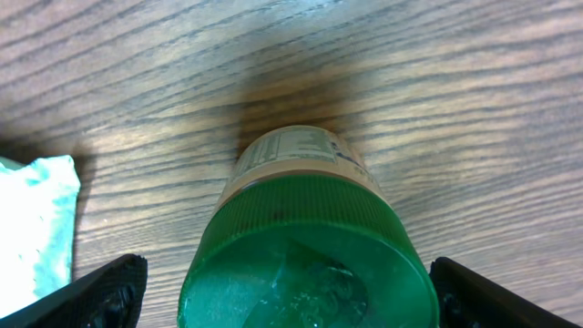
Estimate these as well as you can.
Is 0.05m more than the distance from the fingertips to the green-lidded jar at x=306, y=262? yes
